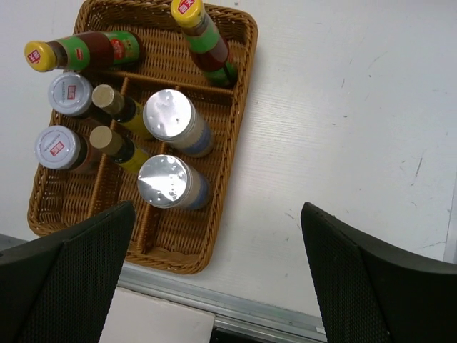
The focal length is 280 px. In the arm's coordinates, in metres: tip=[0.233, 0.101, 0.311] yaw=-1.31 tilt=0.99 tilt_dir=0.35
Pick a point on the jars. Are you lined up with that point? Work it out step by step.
Jars: pixel (70, 93)
Going straight down, the gripper lands at: (249, 204)
Offset right in the picture: about -0.245 m
Offset up in the picture: about 0.152 m
Picture right, in the arm's axes = (cos(yaw), sin(yaw)) = (cos(-1.31), sin(-1.31)) = (0.258, -0.966)
Picture up, in the arm's axes = (-sin(yaw), cos(yaw)) = (0.966, 0.258)
Move = offset right * picture right + offset up * picture up = -0.245 * (0.258, -0.966) + 0.152 * (0.966, 0.258) = (0.084, 0.276) m
Target = tip + move = (0.233, 0.101) + (0.084, 0.276) = (0.317, 0.377) m
Distance to move = sqrt(0.084^2 + 0.276^2) = 0.288 m
Lined up (within 0.02 m)? 0.288 >= 0.02, so no
